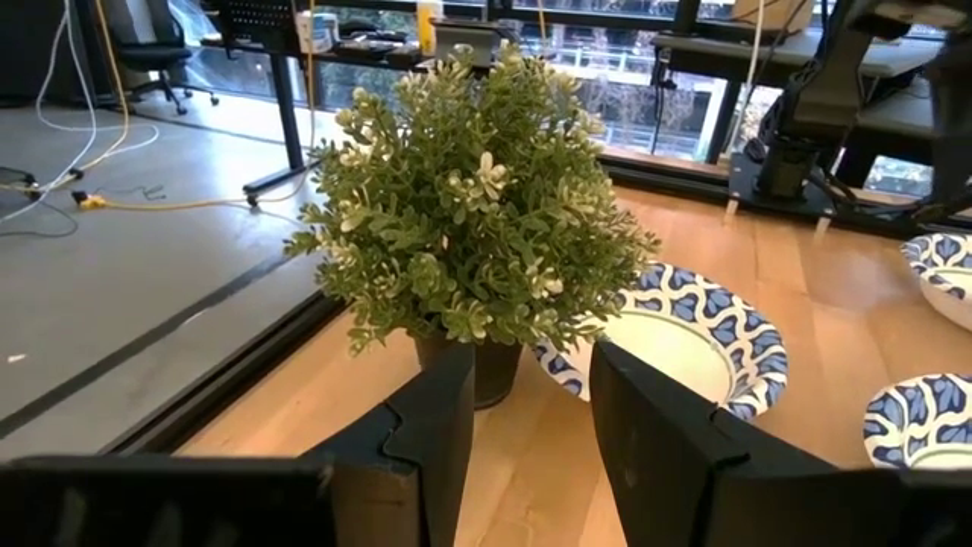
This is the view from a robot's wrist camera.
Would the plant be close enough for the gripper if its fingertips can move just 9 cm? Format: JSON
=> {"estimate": false}
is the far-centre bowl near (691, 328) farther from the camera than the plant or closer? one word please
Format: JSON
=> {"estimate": "farther"}
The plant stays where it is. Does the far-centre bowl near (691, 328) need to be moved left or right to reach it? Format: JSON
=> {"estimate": "left"}
